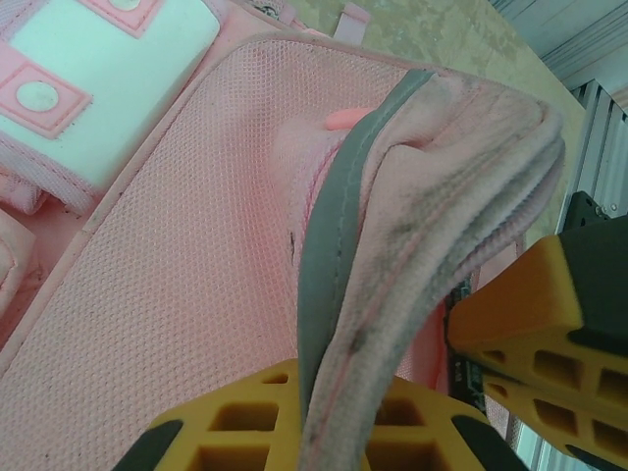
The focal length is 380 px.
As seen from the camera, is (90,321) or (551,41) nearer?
(90,321)

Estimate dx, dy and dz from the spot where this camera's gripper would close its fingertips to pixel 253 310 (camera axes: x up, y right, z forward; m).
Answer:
(0.006, -0.021, 0.044)

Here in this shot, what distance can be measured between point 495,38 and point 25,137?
49.8 cm

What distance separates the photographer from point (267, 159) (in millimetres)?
161

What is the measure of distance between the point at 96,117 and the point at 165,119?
27 millimetres

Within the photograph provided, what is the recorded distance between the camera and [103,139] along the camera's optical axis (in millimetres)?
156

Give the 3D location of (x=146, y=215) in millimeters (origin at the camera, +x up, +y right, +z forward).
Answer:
(7, -63, 146)

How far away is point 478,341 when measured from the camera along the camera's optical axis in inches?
4.26

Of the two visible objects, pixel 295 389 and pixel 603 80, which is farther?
pixel 603 80

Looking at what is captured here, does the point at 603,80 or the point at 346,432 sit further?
the point at 603,80

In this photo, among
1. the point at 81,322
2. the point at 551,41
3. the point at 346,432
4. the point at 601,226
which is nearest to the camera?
the point at 346,432

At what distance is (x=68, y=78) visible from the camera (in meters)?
0.155

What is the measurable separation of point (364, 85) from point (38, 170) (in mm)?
140

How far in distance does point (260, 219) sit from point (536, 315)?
3.88 inches

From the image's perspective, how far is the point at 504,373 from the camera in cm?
10.5

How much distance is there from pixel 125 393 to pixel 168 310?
0.029 metres

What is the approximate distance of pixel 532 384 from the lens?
0.330 feet

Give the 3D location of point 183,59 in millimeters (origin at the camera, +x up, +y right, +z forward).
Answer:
(81, -59, 177)

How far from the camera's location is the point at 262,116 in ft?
0.547

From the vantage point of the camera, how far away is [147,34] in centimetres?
17.2

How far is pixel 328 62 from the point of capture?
0.178m

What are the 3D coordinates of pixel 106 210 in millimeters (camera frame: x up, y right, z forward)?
(9, -78, 145)

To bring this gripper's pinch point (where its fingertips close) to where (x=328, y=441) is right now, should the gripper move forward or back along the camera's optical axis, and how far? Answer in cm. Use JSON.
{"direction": "back", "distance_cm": 4.0}

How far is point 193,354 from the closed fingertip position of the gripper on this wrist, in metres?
0.054

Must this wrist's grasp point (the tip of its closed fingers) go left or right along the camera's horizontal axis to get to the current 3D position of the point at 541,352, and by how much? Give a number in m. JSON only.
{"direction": "right", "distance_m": 0.059}

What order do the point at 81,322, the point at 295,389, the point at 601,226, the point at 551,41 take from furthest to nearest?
the point at 551,41, the point at 81,322, the point at 601,226, the point at 295,389

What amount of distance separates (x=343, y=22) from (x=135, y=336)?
13.04 inches
